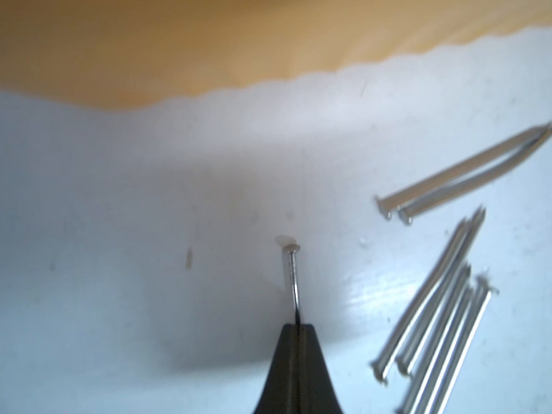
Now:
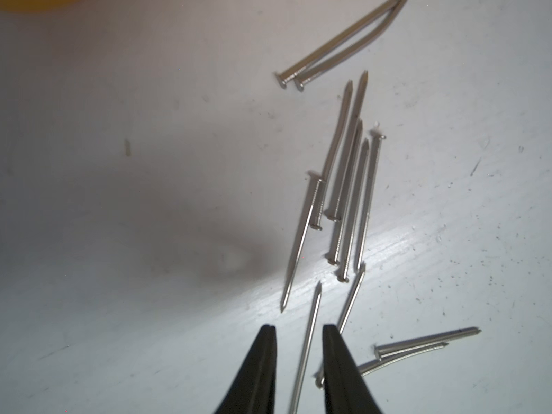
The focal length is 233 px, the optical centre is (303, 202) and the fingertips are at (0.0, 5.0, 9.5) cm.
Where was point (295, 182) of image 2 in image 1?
[374, 322]
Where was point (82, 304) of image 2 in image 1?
out of view
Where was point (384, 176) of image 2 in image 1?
[482, 330]
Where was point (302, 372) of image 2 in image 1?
out of view
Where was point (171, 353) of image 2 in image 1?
out of view
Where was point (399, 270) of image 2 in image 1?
out of view
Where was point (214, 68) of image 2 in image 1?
[306, 183]
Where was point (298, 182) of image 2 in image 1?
[377, 323]
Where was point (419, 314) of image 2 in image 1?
out of view
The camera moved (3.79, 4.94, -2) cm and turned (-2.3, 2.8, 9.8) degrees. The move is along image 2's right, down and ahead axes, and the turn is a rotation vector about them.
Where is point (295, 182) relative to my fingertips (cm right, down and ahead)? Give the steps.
Match in image 1: (374, 322)
Lens distortion: small
Corrected for the turn = (374, 322) rotated by (2.3, -2.8, -9.8) degrees = (378, 296)
Shift in y = 296 - 182 = 114 px
Pixels from centre = 296 - 202 = 94 px
Depth = (focal length * move down - pixels from centre * move ahead) / shift = (233 * 4.94 - 94 * (-2)) / 114 = (1151.02 - (-188)) / 114 = 1339.02 / 114 = 11.7 cm
Right of the camera = (x - centre x) * depth / focal length = (295 - 303) * 11.7 / 233 = -0.4 cm
Down from the camera = (y - centre y) * depth / focal length = (182 - 202) * 11.7 / 233 = -1.0 cm
Offset = (right, down, depth) - fingertips = (-0.4, -1.0, 11.7) - (0.0, 5.0, 9.5) = (-0.4, -6.0, 2.2) cm
Between the fingers? no
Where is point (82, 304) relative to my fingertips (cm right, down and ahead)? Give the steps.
Match in image 1: out of view, so can't triangulate
Estimated depth: about 11.8 cm
Right of the camera: about -11.2 cm
Down from the camera: about 4.8 cm
Offset = (right, down, depth) - fingertips = (-11.2, 4.8, 11.8) - (0.0, 5.0, 9.5) = (-11.2, -0.2, 2.3) cm
Between the fingers? no
